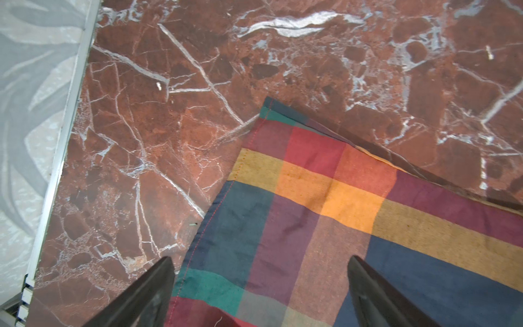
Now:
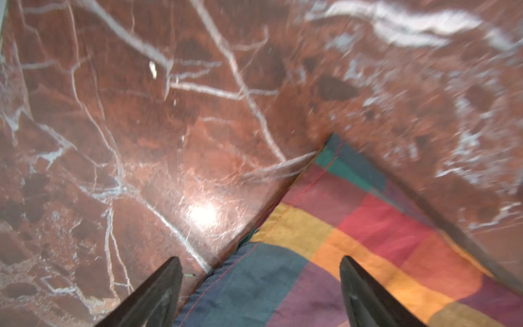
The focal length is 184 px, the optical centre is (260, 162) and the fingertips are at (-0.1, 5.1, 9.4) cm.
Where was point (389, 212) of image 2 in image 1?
[311, 135]
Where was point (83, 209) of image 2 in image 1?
[121, 185]
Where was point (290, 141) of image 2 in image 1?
[244, 109]
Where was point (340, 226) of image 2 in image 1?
[286, 158]
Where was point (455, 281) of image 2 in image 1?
[373, 177]
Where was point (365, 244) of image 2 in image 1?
[306, 167]
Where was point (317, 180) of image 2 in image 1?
[261, 126]
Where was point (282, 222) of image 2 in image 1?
[246, 162]
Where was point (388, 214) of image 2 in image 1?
[311, 137]
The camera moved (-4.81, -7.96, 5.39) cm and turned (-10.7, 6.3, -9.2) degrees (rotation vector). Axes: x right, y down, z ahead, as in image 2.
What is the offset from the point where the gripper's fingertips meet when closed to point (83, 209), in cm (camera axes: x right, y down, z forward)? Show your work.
In image 1: (121, 185)
Lens distortion: small
Without the rotation = (121, 185) rotated by (10.7, -6.3, 9.2) degrees = (86, 125)
Disparity in y = 125 - 209 = -84 px
Pixels from centre = 125 - 162 = -37 px
Depth = (focal length * move down - pixels from centre * move ahead) / disparity = (184 * (-7.96) - (-37) * 5.39) / (-84) = (-1464.64 - (-199.43)) / (-84) = -1265.21 / (-84) = 15.1 cm
Right of the camera: about -14.6 cm
Down from the camera: about 3.5 cm
From the fingertips = (right, down, depth) - fingertips = (-14.6, 3.5, 15.1) - (-0.1, 5.1, 9.4) = (-14.5, -1.6, 5.7) cm
Is that point where the fingertips would close? no
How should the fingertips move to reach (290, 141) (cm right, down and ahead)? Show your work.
In image 1: (244, 109)
Lens distortion: small
Without the rotation = (244, 109) rotated by (10.7, -6.3, 9.2) degrees = (234, 64)
Disparity in y = 64 - 141 = -77 px
Pixels from centre = 64 - 162 = -98 px
Depth = (focal length * move down - pixels from centre * move ahead) / disparity = (184 * (-7.96) - (-98) * 5.39) / (-77) = (-1464.64 - (-528.22)) / (-77) = -936.42 / (-77) = 12.2 cm
Right of the camera = (x - centre x) * depth / focal length = (290 - 260) * 12.2 / 184 = 2.0 cm
Down from the camera = (y - centre y) * depth / focal length = (141 - 162) * 12.2 / 184 = -1.4 cm
From the fingertips = (right, down, depth) - fingertips = (2.0, -1.4, 12.2) - (-0.1, 5.1, 9.4) = (2.1, -6.5, 2.8) cm
Is that point where the fingertips would close? no
